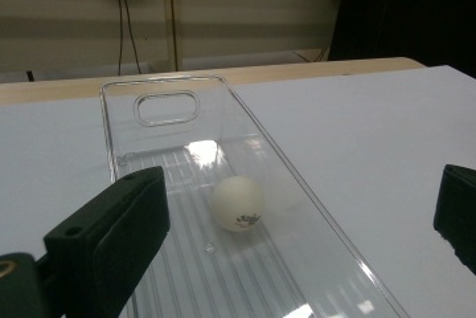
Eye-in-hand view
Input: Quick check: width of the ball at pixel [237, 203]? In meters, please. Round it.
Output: Approximately 0.04 m
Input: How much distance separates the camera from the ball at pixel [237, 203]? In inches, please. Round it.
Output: Approximately 8 in
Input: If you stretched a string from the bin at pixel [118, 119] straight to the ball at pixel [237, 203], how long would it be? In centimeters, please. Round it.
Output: Approximately 14 cm
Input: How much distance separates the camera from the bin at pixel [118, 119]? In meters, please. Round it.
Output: Approximately 0.25 m
